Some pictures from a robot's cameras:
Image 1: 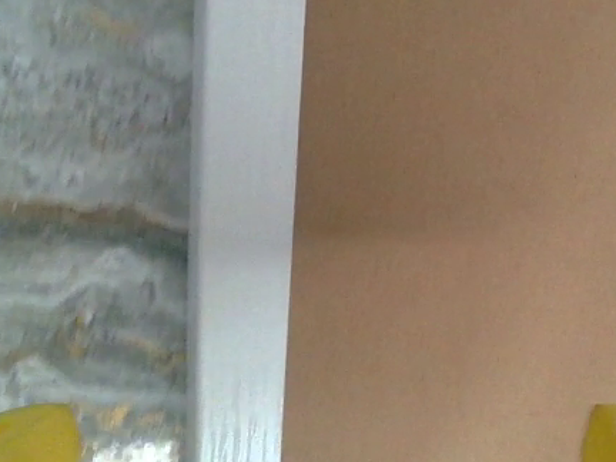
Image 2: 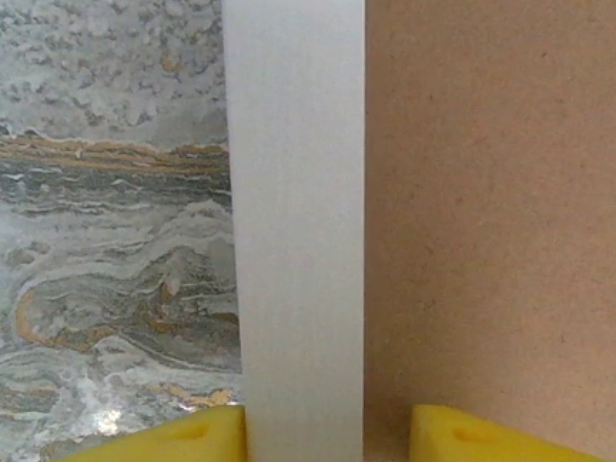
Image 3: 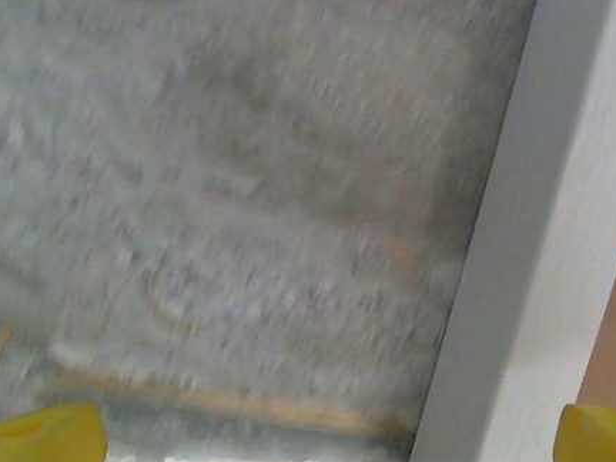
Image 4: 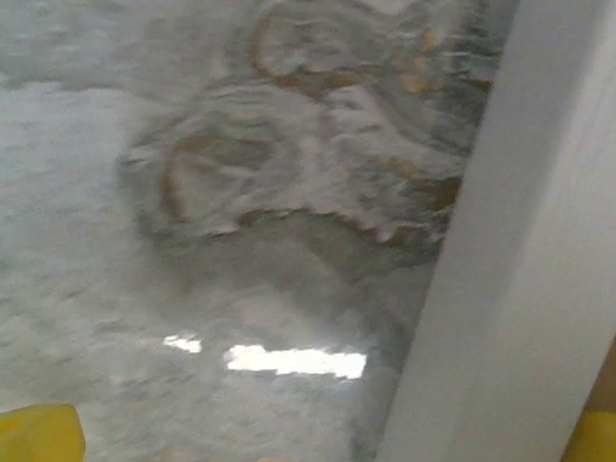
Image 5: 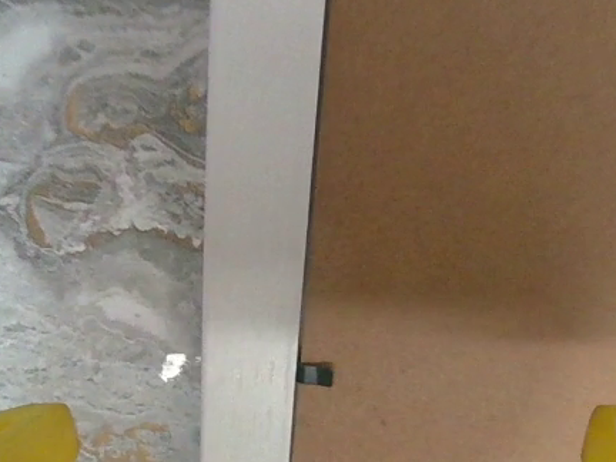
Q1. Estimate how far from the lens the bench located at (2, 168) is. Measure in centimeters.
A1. The camera is 12.2 cm from the bench located at (2, 168).

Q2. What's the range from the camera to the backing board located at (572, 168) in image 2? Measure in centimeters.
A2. Looks like 9.6 cm.

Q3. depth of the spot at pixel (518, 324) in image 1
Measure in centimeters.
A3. The camera is 14.6 cm from the spot at pixel (518, 324) in image 1.

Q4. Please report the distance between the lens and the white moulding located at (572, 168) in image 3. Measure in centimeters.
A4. I'd say 10.4 cm.

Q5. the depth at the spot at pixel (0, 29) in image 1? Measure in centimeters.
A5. 11.2 cm, roughly.

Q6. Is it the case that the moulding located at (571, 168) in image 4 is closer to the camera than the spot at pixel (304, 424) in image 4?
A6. Yes

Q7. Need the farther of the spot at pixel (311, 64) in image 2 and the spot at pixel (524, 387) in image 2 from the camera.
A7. It would be the spot at pixel (524, 387) in image 2.

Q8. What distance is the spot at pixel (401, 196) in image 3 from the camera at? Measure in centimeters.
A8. 12.0 cm or so.

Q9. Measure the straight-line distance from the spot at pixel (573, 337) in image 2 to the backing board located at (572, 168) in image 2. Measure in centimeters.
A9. Somewhere around 3.2 cm.

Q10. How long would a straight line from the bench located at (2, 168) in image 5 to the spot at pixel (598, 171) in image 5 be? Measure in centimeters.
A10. Looks like 12.6 cm.

